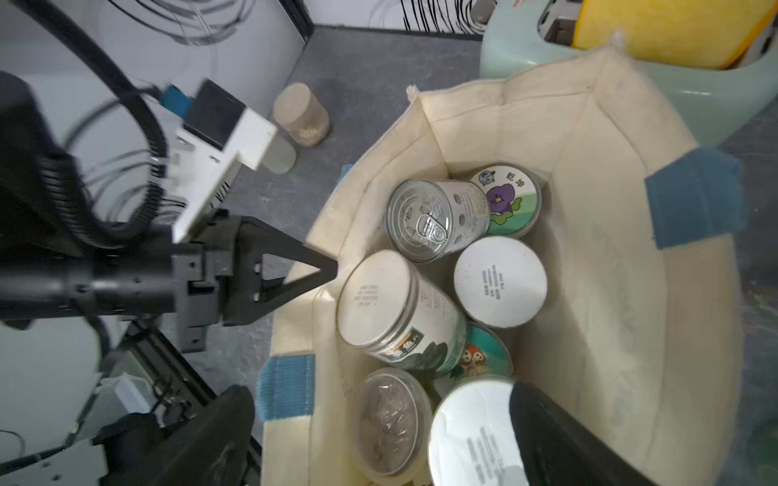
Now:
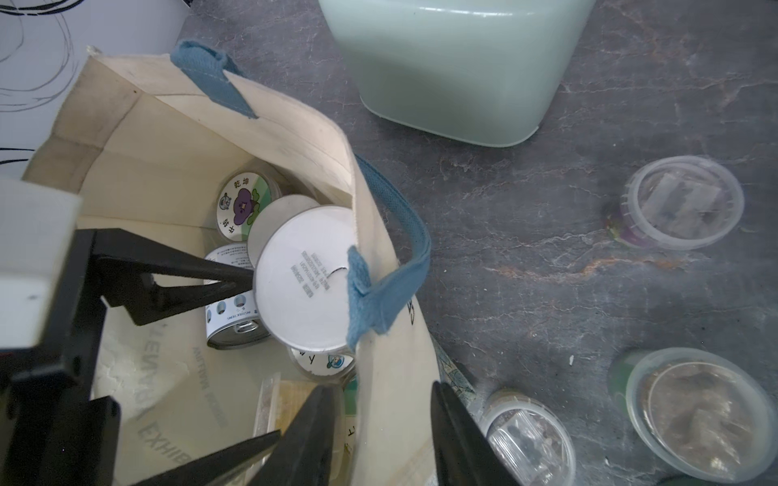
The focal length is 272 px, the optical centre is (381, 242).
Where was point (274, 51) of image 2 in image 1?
[388, 86]
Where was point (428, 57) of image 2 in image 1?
hidden
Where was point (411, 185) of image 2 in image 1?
hidden
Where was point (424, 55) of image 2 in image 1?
hidden
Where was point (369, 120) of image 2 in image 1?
hidden
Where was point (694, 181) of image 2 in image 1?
out of view
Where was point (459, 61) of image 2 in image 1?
hidden
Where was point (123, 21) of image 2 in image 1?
[257, 51]
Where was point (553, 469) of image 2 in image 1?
out of view
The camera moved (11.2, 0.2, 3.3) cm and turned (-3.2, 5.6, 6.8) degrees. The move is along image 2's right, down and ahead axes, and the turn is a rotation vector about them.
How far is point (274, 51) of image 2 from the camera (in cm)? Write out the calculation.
Match in image 1: (388, 86)
Lens distortion: small, but non-square pixels can throw off triangulation
Estimated depth ≈ 46.1 cm
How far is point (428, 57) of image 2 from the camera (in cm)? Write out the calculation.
Match in image 1: hidden, so can't triangulate
Estimated depth ≈ 22.8 cm
